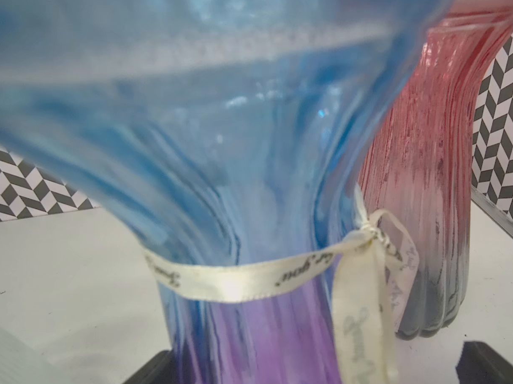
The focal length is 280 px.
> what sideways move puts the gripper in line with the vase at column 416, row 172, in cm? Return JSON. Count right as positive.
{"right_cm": 6.8}
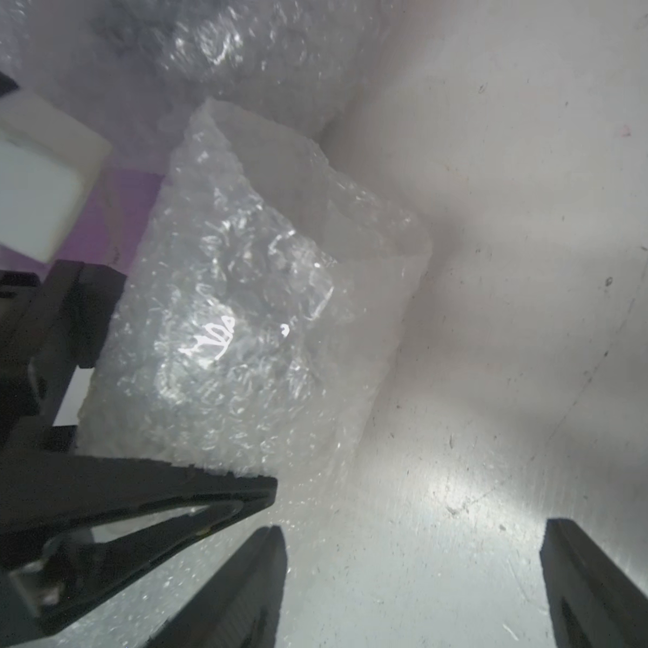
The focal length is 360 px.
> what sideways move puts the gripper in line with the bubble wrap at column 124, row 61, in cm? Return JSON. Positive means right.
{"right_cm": -10.3}
